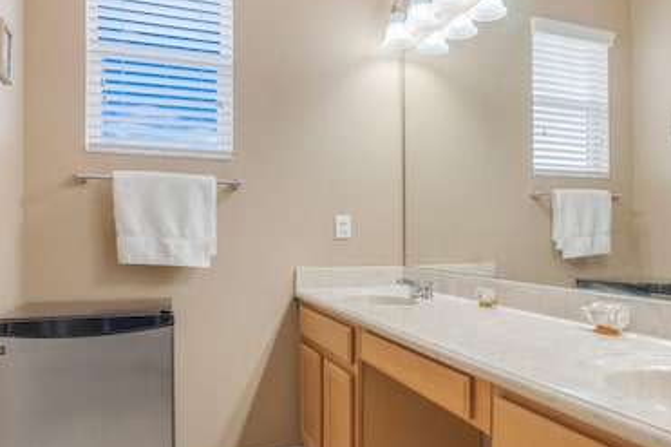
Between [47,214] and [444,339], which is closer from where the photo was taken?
[444,339]

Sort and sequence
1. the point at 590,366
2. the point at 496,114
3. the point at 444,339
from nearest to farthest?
the point at 590,366, the point at 444,339, the point at 496,114

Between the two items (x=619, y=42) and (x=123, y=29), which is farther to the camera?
(x=123, y=29)

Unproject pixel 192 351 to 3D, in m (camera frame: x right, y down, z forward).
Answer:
(-0.63, 0.57, 2.29)

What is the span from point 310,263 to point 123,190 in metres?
0.87

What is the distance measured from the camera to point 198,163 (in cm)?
232

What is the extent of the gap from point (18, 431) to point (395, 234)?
1736mm

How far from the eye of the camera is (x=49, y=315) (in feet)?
5.54

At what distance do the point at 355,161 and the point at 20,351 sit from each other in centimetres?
159

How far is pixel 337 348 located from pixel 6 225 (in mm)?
1247

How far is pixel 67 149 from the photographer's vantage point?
216 cm

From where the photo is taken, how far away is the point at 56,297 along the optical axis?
212cm

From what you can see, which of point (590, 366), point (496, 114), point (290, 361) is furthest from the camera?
point (290, 361)

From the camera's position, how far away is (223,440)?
2320 mm

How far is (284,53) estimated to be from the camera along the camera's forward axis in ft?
8.11

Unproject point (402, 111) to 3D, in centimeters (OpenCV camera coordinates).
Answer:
(35, -57, 266)

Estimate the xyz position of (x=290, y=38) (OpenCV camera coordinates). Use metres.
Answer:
(-0.21, -0.86, 2.49)

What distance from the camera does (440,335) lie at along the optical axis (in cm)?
136

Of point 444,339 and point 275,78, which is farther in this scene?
point 275,78

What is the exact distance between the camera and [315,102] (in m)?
2.51

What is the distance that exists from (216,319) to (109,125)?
3.07ft

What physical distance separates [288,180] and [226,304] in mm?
638

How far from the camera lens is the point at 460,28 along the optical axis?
7.19 feet
